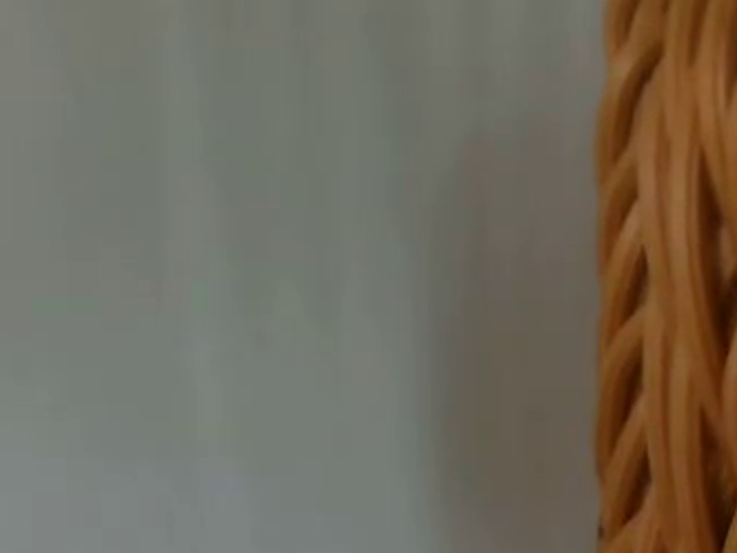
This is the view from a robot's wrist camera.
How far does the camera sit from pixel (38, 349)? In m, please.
0.172 metres

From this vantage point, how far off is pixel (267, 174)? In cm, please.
18.7 centimetres

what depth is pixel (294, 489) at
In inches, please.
7.8 inches

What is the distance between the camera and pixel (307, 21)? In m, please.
0.186 metres

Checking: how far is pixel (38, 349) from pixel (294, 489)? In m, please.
0.047 metres

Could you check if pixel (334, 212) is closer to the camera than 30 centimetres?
yes

